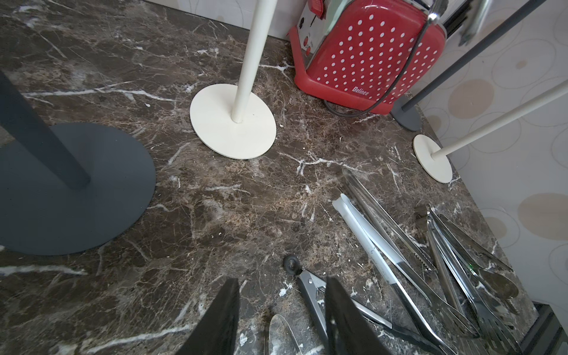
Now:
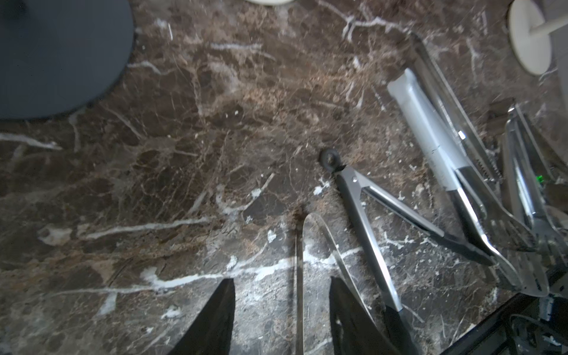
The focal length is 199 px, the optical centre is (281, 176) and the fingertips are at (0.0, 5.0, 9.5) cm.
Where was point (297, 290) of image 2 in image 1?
out of view
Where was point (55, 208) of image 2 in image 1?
[69, 326]
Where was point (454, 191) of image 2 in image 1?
[395, 284]
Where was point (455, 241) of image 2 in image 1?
[404, 332]
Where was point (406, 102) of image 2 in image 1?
[346, 215]
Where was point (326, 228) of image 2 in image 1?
[290, 330]
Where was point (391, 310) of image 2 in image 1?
out of view
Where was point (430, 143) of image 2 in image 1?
[368, 246]
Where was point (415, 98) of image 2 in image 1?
[351, 213]
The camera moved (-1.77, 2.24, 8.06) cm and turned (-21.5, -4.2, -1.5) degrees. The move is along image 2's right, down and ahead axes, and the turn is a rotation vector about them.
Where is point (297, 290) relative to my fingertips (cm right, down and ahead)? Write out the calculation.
Same point in image 1: out of view, so can't triangulate
Depth ≈ 18.5 cm
Right of the camera ≈ 1.5 cm
Down from the camera ≈ 9.9 cm
From the fingertips = (right, down, depth) - fingertips = (1.5, 9.9, 18.5) - (0.0, 5.0, 9.5) = (1.5, 4.9, 9.0) cm
Between the fingers? no
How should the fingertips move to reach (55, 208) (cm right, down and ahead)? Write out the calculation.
Same point in image 1: (69, 326)
Lens distortion: small
With the camera's turn undone = (69, 326) rotated by (21.5, 4.2, 1.5) degrees = (126, 222)
Shift in x = 126 - 55 = 71 px
Pixels from centre = 126 - 281 = -155 px
Depth = (focal length · move right - pixels from centre · move ahead) / shift = (199 · (-1.77) - (-155) · 8.06) / 71 = (-352.23 - (-1249.3)) / 71 = 897.07 / 71 = 12.6 cm
Right of the camera ≈ -14.4 cm
Down from the camera ≈ 1.9 cm
From the fingertips = (right, down, depth) - fingertips = (-14.4, 1.9, 12.6) - (0.0, 5.0, 9.5) = (-14.4, -3.1, 3.1) cm
Between the fingers? no
